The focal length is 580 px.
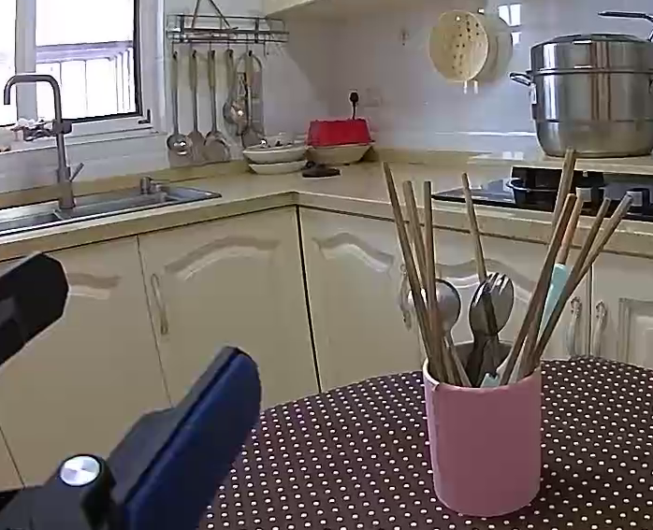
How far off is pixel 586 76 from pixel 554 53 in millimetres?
83

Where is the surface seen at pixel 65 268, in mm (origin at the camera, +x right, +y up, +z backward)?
(-563, -24, -1144)

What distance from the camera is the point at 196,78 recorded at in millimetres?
1842

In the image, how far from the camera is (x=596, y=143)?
3.307 ft

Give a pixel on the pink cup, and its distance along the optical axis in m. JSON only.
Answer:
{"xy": [484, 436], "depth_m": 0.359}

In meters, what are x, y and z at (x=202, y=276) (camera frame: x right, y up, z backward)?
(-0.295, -0.031, -1.349)

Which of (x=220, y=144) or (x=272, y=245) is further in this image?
(x=220, y=144)

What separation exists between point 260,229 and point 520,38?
34.98 inches

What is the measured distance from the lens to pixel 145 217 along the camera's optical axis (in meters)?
1.238

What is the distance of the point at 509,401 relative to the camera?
35.1 cm

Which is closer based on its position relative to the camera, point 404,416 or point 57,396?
point 404,416

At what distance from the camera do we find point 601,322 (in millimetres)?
852

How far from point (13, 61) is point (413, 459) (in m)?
1.709

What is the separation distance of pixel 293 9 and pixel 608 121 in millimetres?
1223

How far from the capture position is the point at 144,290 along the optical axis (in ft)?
4.134

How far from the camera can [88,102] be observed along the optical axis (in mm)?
1765

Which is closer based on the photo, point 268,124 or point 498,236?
point 498,236

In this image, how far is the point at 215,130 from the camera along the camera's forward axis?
1.917 metres
